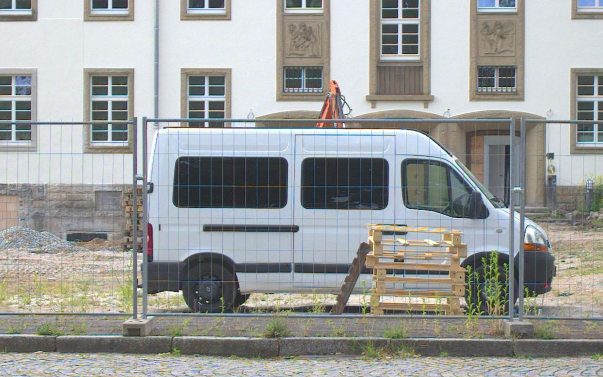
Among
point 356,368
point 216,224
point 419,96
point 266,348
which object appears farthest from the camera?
point 419,96

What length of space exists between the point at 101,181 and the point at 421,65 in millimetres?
10312

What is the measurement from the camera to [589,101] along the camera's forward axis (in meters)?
48.6

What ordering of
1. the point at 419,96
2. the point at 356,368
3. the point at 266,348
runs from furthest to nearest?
the point at 419,96
the point at 266,348
the point at 356,368

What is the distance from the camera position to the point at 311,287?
2074 centimetres

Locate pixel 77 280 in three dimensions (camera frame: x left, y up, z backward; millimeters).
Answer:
(3921, -1600, -28570)

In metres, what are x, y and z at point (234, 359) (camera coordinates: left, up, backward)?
(0.60, -1.53, -14.70)

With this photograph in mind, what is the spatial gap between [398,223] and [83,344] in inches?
260

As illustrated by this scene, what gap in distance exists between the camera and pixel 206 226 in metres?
20.8

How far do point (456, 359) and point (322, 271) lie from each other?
20.5ft

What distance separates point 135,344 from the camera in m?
15.0

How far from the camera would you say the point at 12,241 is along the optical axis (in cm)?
4115

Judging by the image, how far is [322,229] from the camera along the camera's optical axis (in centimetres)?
2071

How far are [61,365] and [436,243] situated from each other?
605 cm

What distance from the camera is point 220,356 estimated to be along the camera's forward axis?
14869mm

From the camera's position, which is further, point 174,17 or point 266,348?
point 174,17

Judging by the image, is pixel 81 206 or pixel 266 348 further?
pixel 81 206

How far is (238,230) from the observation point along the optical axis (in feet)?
68.4

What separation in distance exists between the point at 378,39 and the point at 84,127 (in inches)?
368

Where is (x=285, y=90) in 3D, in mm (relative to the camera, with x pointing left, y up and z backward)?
(488, 2938, -49317)

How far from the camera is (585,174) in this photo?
4865cm

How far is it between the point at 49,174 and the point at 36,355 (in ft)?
117
